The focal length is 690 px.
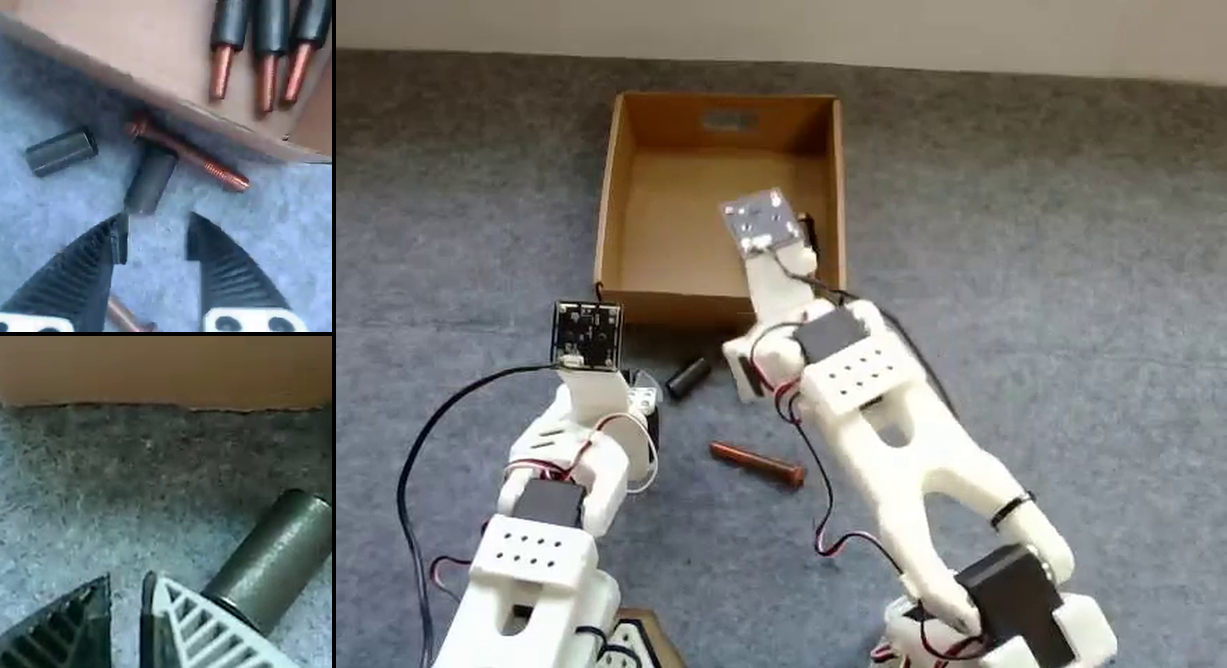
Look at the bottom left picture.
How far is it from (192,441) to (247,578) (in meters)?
0.040

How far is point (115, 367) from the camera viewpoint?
14.9 centimetres

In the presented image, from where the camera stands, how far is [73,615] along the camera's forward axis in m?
0.115

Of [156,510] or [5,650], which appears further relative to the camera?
[156,510]

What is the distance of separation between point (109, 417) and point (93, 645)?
0.071 meters

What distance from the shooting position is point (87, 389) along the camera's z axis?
0.158 m

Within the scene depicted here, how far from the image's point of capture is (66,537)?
0.525ft

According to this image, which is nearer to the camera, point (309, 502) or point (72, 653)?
point (72, 653)

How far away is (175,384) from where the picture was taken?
6.21 inches

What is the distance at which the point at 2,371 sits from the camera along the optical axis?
0.147m

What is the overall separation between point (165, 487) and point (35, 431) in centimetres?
3.4

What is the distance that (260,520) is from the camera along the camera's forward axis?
16.0 cm

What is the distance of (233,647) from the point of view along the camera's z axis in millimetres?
103

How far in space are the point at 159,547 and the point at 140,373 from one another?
4.1 centimetres

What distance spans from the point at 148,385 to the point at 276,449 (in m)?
0.038

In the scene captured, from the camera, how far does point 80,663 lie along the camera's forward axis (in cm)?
10.9

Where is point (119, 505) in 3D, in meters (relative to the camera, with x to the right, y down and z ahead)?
(-0.011, 0.001, 0.164)

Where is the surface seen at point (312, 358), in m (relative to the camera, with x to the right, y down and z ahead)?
(0.032, -0.031, 0.151)

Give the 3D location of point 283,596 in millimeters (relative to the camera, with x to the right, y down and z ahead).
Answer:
(25, 20, 150)
